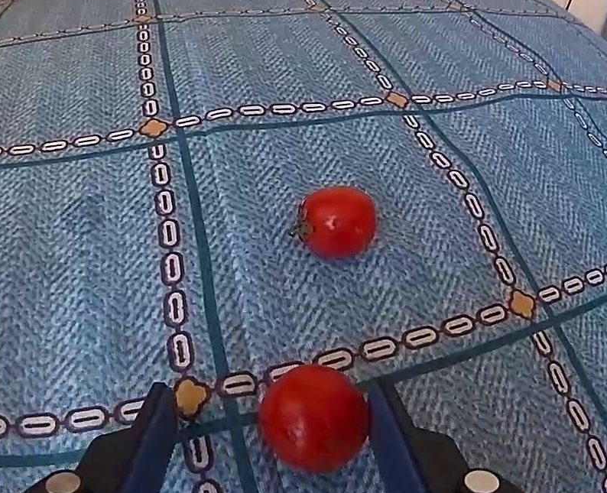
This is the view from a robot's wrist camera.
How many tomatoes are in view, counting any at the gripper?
Two tomatoes.
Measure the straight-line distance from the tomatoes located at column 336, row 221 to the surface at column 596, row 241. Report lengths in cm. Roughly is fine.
It's about 13 centimeters.
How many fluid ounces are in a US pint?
A US pint is 16 US fluid ounces.
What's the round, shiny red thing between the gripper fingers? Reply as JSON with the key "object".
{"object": "tomato"}
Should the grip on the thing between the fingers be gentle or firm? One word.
Gentle
